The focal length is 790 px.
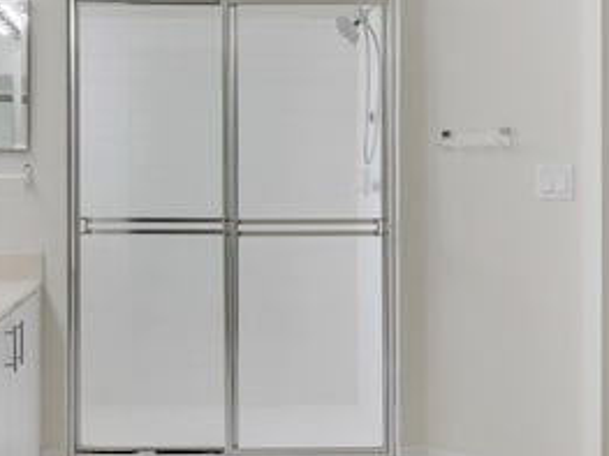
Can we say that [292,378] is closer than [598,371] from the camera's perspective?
No

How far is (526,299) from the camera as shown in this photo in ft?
10.1

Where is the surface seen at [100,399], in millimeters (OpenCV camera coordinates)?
(-843, 706, 3208)

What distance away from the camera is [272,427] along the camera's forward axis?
3362 millimetres

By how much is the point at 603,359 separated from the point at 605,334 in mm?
85

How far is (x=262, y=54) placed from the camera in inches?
130

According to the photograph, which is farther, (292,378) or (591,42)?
(292,378)

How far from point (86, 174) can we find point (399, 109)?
1279mm

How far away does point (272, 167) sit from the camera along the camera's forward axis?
11.0 ft

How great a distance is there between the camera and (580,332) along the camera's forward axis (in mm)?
2987

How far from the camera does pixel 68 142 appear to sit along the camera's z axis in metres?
3.03

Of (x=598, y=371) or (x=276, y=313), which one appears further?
(x=276, y=313)

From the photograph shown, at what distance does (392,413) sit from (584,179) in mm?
1173

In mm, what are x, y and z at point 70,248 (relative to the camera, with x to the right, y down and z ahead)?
(-945, 86, 3103)

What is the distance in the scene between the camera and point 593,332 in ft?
9.45

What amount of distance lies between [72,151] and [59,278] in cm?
52

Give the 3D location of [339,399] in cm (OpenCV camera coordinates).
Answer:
(13, 71, 342)

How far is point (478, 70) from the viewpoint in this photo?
3.12m

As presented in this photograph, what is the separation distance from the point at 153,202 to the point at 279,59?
31.2 inches

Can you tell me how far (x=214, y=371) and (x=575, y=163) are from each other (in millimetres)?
1594

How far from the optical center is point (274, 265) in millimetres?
3369
